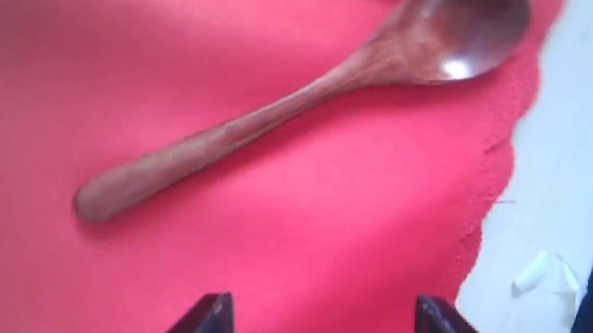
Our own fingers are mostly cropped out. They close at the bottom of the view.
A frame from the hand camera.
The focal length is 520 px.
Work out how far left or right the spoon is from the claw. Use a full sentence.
To be in line with the spoon, the fingertips should slide 8 millimeters to the left.

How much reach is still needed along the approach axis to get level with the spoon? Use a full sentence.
To be level with the spoon, the gripper must still advance 97 millimeters.

